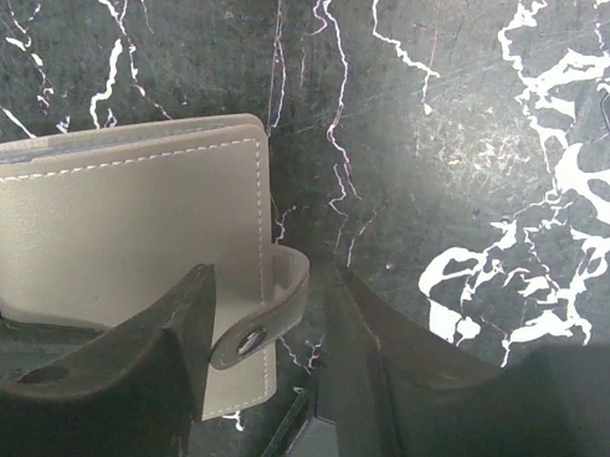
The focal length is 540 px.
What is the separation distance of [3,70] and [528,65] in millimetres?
147

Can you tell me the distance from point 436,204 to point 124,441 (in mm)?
118

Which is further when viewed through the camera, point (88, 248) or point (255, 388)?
point (255, 388)

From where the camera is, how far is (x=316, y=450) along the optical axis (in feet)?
0.58

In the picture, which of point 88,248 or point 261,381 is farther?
point 261,381

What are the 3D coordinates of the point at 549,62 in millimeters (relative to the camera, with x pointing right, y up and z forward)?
(64, 44, 142)

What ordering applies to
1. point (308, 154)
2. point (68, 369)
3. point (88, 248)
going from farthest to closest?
point (308, 154)
point (88, 248)
point (68, 369)

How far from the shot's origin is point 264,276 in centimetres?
15.9

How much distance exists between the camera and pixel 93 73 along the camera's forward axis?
0.488ft

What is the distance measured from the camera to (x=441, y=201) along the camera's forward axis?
0.16 m

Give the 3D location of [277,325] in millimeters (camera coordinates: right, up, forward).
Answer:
(-8, -28, 155)

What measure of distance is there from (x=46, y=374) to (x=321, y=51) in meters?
0.11

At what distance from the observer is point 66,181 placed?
12.5 centimetres

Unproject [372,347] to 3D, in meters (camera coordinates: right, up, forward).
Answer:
(0.011, -0.020, 0.091)

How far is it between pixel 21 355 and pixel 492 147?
0.14 m

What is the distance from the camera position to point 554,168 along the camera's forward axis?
156 millimetres

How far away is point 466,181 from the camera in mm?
159

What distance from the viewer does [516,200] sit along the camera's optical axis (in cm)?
16.1

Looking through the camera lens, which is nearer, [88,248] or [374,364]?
[374,364]

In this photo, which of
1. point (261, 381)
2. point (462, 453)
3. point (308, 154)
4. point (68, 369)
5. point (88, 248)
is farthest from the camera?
point (261, 381)

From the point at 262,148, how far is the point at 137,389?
0.08 m

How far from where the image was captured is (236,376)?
0.18m

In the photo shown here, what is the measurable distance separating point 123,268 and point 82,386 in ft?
0.27
